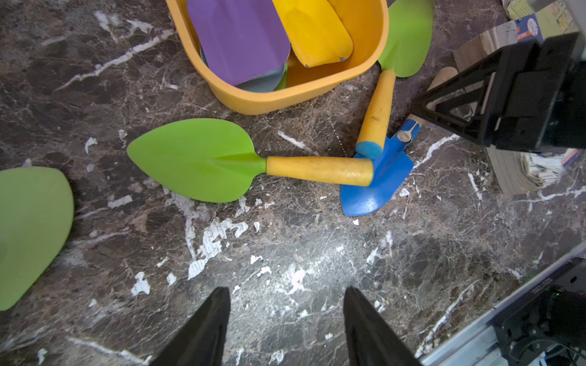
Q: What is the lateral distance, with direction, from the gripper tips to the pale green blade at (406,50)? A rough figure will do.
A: right 145 millimetres
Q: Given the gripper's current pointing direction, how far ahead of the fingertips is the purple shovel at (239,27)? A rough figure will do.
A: 150 millimetres
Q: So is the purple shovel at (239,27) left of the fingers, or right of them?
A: left
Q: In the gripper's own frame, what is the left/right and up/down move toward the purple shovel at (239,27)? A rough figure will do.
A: left 40 millimetres, then up 120 millimetres
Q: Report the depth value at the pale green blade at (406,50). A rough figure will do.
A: 247 millimetres
